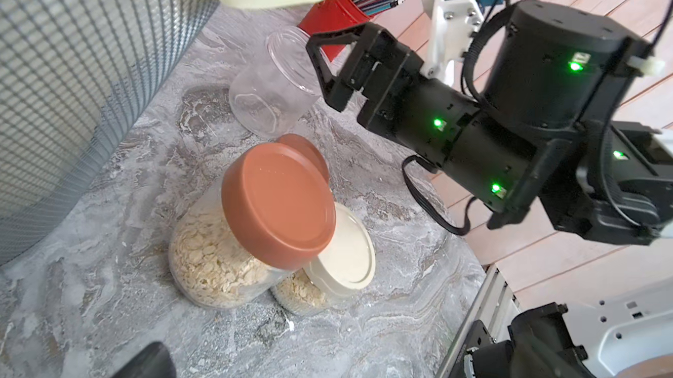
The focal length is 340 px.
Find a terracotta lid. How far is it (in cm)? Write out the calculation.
Pixel: (277, 199)
Opposite edges: (235, 161), (322, 249)
Size in the image = √((322 - 235)² + (249 - 161)²) = 124 px
Physical size ≈ 7.7 cm
Depth = focal length · physical size / size in the image = 340 · 7.7 / 124 = 21.1 cm
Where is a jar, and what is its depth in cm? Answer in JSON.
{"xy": [260, 224], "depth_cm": 19.9}
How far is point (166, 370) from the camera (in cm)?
9.1
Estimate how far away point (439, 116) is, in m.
0.250
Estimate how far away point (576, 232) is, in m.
0.218
